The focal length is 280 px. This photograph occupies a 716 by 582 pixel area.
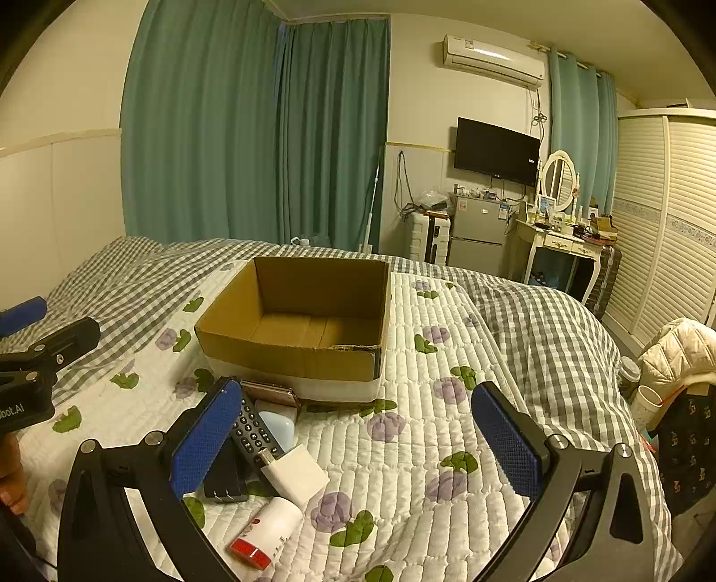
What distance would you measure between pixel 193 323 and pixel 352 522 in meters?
0.399

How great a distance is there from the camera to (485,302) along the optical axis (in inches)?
19.18

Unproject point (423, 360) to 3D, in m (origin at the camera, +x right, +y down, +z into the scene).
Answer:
(0.094, 0.086, 0.383)

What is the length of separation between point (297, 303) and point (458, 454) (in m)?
0.339

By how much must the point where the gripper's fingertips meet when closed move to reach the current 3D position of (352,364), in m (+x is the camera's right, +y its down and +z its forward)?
(-0.007, 0.027, 0.141)

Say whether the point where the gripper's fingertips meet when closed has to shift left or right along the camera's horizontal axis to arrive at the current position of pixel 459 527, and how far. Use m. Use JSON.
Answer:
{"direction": "right", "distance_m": 0.078}

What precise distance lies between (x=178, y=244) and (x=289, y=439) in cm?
77.9

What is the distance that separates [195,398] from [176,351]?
11.0 centimetres

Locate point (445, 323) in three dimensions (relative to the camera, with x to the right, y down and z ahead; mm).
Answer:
(149, 40, 451)

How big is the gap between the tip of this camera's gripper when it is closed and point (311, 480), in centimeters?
17.1

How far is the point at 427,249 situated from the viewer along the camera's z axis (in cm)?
182.4

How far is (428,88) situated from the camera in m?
1.680

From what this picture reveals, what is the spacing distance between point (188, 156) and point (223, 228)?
1.726 ft

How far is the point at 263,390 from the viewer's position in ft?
0.933

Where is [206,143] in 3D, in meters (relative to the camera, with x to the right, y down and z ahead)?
(-0.842, -0.873, 1.189)

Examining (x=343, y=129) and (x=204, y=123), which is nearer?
(x=204, y=123)

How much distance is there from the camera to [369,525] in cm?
18.7

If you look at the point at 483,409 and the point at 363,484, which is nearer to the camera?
the point at 483,409

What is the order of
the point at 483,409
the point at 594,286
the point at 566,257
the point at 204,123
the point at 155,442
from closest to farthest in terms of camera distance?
the point at 155,442
the point at 483,409
the point at 204,123
the point at 594,286
the point at 566,257

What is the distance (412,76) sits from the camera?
1.662 meters

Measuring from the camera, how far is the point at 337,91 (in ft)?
5.994

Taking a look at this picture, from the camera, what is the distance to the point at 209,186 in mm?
1321

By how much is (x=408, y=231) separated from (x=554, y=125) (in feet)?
5.507

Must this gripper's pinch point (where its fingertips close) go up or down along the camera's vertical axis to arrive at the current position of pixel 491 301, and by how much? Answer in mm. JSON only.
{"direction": "up", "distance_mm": 36}

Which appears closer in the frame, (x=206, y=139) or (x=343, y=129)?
(x=206, y=139)

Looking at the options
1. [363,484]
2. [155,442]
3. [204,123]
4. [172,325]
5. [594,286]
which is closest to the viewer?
[155,442]

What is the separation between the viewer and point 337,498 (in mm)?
215
